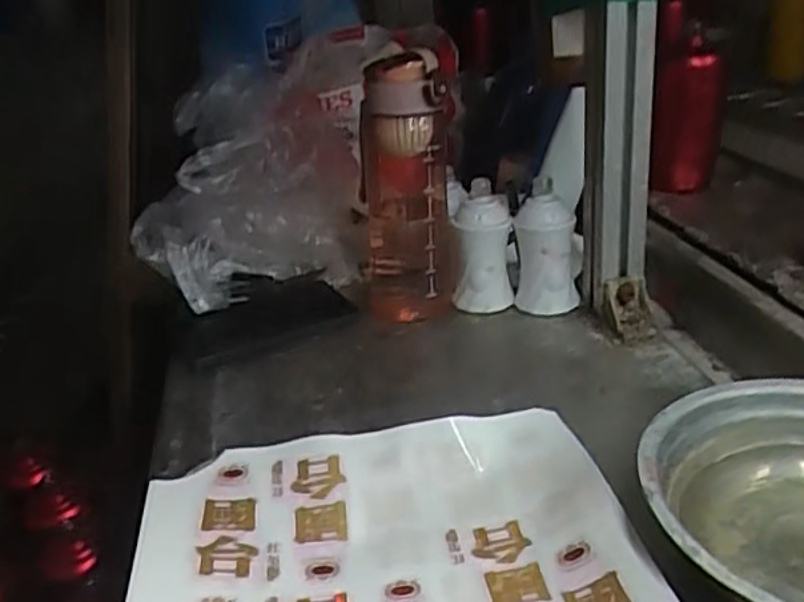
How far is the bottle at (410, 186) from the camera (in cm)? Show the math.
Edge pixels: (405, 51), (405, 322)
Physical span: about 24.7 cm
Apparent span = 322 - 51 = 271 px
Focal length: about 750 px
Distance = focal length * physical span / apparent span = 750 * 24.7 / 271 = 68.4 cm
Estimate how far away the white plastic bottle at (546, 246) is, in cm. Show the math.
Edge pixels: (544, 177), (547, 316)
Physical span: about 12.8 cm
Apparent span = sqrt((547 - 544)^2 + (316 - 177)^2) = 139 px
Distance = focal length * physical span / apparent span = 750 * 12.8 / 139 = 69.1 cm
